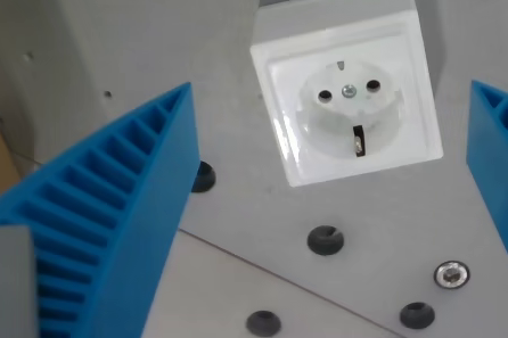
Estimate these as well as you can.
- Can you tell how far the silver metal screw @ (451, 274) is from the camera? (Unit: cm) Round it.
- approximately 34 cm
